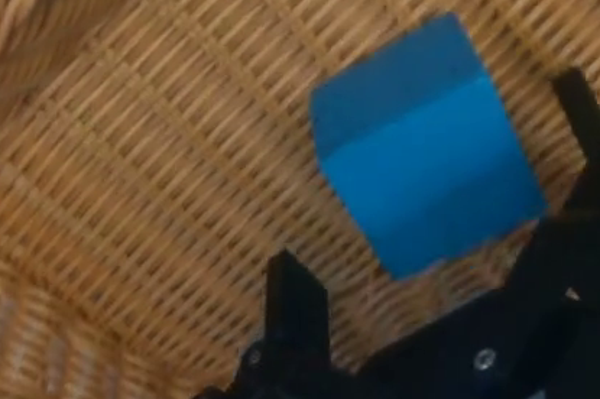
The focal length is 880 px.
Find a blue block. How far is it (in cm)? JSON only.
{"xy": [421, 158], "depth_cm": 24.0}
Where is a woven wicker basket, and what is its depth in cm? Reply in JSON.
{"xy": [58, 213], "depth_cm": 31.1}
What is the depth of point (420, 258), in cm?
25.9
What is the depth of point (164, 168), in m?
0.300
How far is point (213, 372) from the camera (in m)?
0.349
